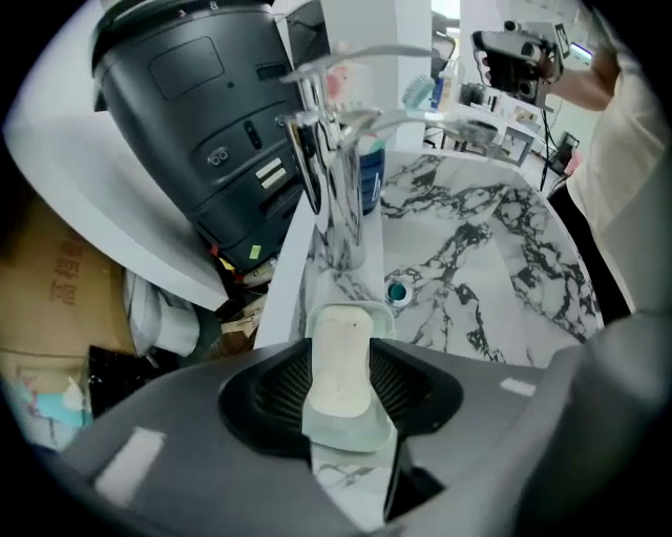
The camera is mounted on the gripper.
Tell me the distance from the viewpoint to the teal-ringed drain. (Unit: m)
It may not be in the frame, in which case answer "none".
The teal-ringed drain sits 0.289 m from the camera.
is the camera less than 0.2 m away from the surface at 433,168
No.
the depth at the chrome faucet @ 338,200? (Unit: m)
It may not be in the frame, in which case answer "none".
From the viewpoint of this photo, the chrome faucet @ 338,200 is 0.117 m away.
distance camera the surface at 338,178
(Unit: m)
Looking through the camera, the surface at 338,178 is about 0.104 m away.
